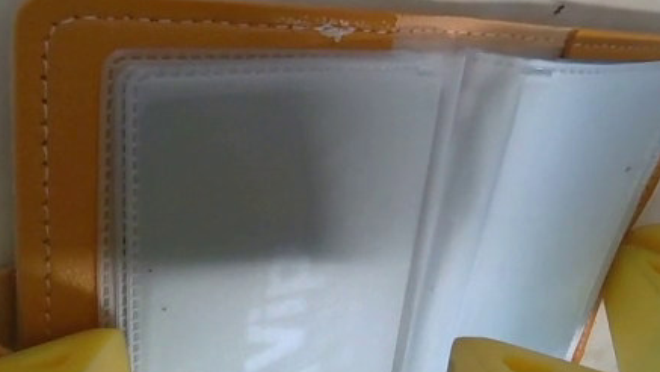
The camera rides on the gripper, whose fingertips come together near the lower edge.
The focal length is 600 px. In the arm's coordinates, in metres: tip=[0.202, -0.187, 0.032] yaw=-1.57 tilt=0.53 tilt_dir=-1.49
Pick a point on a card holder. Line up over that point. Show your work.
Card holder: at (319, 217)
Where the gripper would land: (258, 323)
Error right in the picture ≈ 0.012 m
Error up in the picture ≈ 0.018 m
Picture right, in the arm's axes = (cos(yaw), sin(yaw)) = (cos(-1.57), sin(-1.57)) = (0.001, -1.000)
Picture up, in the arm's axes = (-sin(yaw), cos(yaw)) = (1.000, 0.001)
Move = error right · picture right + error up · picture up = 0.012 · (0.001, -1.000) + 0.018 · (1.000, 0.001) = (0.018, -0.012) m
New position = tip + move = (0.202, -0.187) + (0.018, -0.012) = (0.220, -0.199) m
Distance to move = √(0.018² + (-0.012)²) = 0.022 m
Lined up to begin with (within 0.02 m)? 0.022 ≥ 0.02, so no
